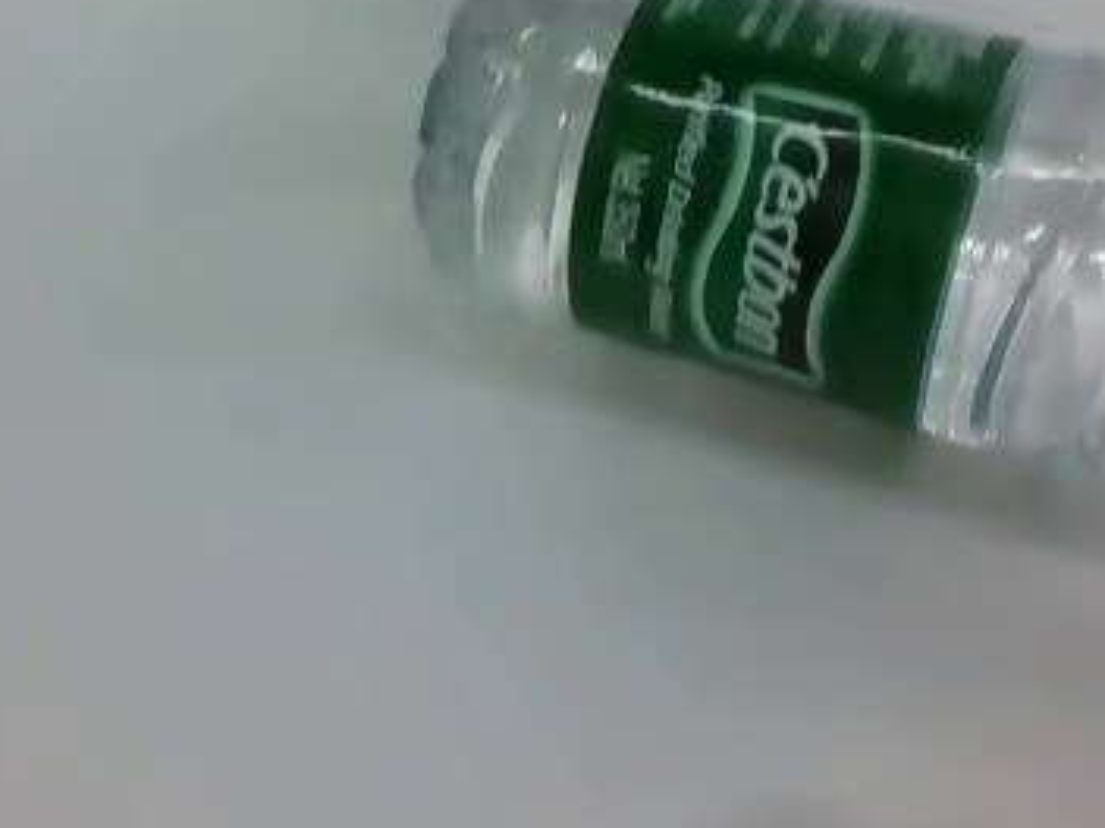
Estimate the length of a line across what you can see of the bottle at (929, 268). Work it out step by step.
True size ≈ 5.7 cm
Edges: (895, 420), (984, 35)
Size in pixels = √((984 - 895)² + (420 - 35)²) = 395 px
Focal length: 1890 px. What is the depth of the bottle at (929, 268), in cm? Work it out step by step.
Depth = focal length · true size / size in pixels = 1890 · 5.7 / 395 = 27.3 cm
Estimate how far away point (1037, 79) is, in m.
0.268
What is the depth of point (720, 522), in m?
0.286
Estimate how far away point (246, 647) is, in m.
0.276
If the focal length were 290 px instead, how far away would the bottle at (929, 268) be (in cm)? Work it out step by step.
Depth = focal length · true size / size in pixels = 290 · 5.7 / 395 = 4.2 cm
